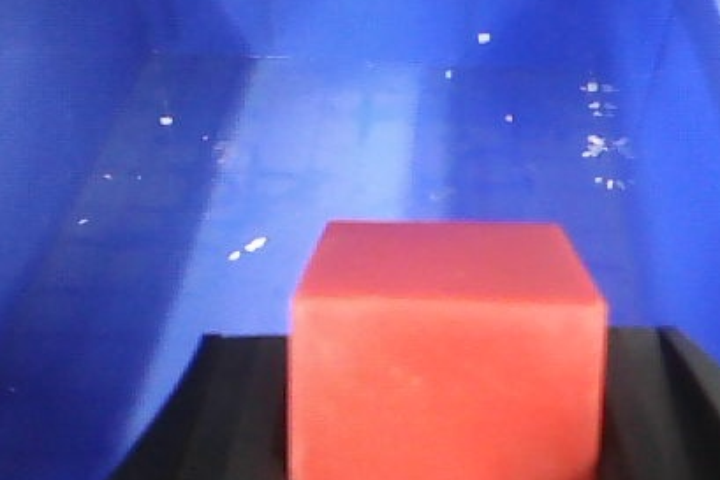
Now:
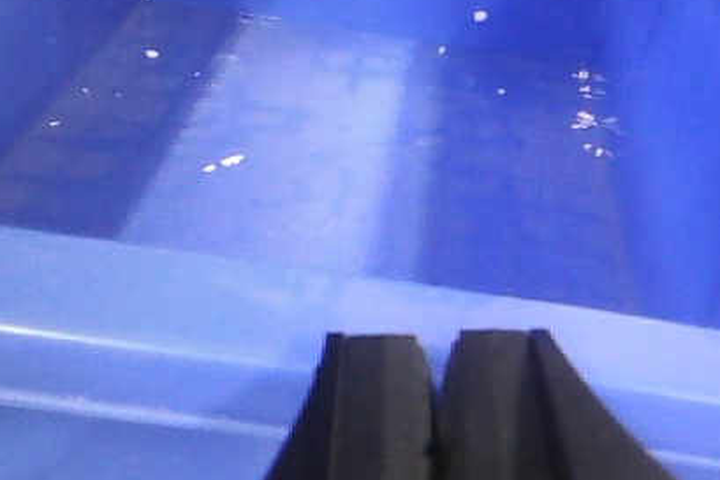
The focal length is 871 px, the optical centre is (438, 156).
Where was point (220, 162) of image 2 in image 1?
[244, 248]
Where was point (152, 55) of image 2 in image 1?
[166, 122]
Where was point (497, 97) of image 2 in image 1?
[506, 126]
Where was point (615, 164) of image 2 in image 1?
[627, 196]
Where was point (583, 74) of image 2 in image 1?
[592, 86]
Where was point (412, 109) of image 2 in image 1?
[424, 155]
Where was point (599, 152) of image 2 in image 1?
[610, 184]
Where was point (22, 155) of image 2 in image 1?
[57, 264]
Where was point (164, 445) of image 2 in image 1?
out of view
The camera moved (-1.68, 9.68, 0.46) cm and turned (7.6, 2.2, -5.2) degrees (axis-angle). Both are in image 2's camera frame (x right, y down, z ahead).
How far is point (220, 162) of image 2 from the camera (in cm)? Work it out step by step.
Same point in image 1: (244, 248)
Lens distortion: small
Corrected for the turn = (244, 248) rotated by (-7.6, -2.2, 5.2) degrees = (191, 348)
Parallax in y = 348 - 162 = 186 px
Pixels from centre = 348 - 156 = 192 px
Depth = (focal length * move down - pixels from centre * move ahead) / parallax = (871 * 9.68 - 192 * 0.46) / 186 = (8431.28 - 88.32) / 186 = 8342.96 / 186 = 44.9 cm
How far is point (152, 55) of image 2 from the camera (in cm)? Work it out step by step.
Same point in image 1: (166, 122)
Lens distortion: small
Corrected for the turn = (166, 122) rotated by (-7.6, -2.2, 5.2) degrees = (127, 211)
Parallax in y = 211 - 55 = 156 px
Pixels from centre = 211 - 156 = 55 px
Depth = (focal length * move down - pixels from centre * move ahead) / parallax = (871 * 9.68 - 55 * 0.46) / 156 = (8431.28 - 25.3) / 156 = 8405.98 / 156 = 53.9 cm
